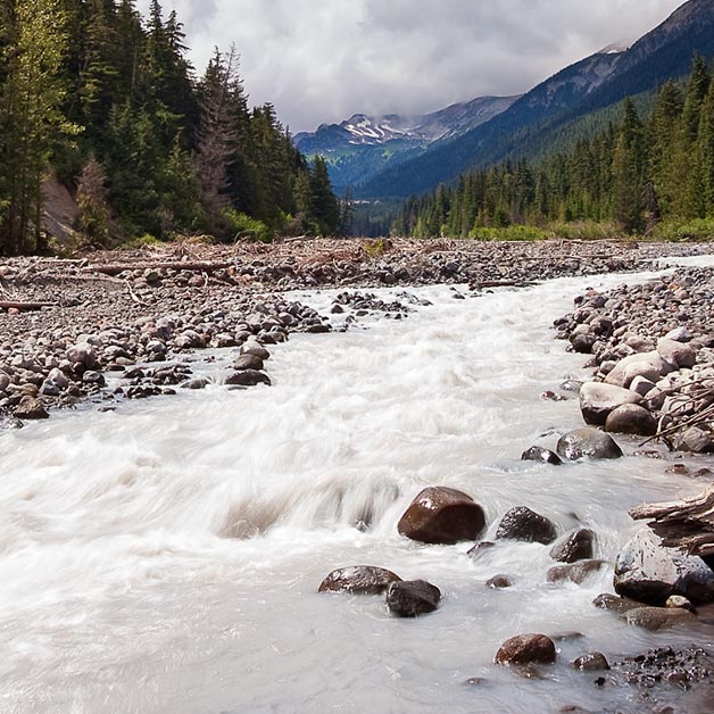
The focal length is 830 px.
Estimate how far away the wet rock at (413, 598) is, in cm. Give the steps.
Edges: (385, 598), (441, 598)
True span ≈ 39.5 cm
Span in pixels = 441 - 385 = 56 px
Depth = focal length · true span / span in pixels = 830 · 39.5 / 56 = 585.4 cm
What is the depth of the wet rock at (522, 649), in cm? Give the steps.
Edges: (495, 655), (556, 650)
True span ≈ 37.8 cm
Span in pixels = √((556 - 495)² + (655 - 650)²) = 61 px
Depth = focal length · true span / span in pixels = 830 · 37.8 / 61 = 514.3 cm
